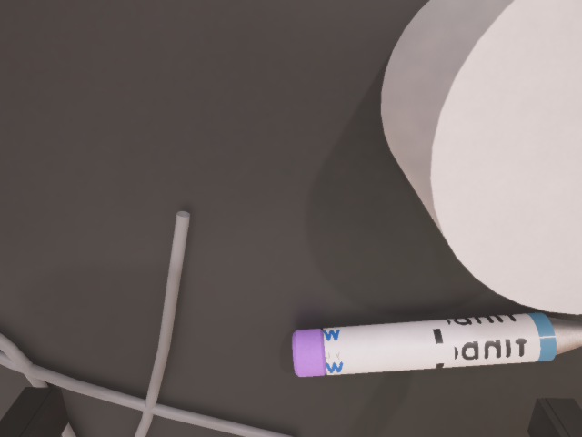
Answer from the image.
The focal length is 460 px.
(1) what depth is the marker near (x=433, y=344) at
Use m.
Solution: 0.133
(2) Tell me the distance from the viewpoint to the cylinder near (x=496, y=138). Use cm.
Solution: 6.9
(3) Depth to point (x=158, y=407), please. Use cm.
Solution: 16.0
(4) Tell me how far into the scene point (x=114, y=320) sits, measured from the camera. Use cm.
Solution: 14.8
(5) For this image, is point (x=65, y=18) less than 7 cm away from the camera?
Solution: no
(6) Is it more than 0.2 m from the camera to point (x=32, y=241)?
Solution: no
